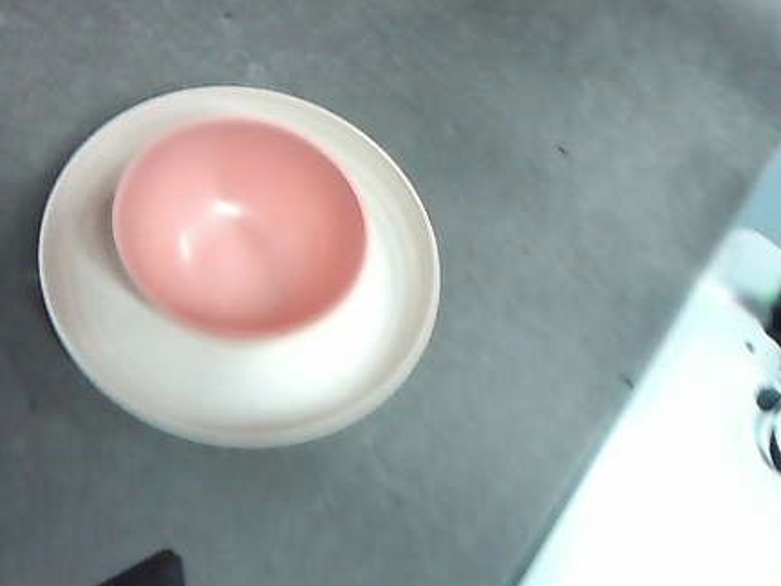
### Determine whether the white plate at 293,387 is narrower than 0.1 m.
No

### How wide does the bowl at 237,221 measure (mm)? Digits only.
122

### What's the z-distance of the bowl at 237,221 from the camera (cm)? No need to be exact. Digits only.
46

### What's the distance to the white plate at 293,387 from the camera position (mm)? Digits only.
448

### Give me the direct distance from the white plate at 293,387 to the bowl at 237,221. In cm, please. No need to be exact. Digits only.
10

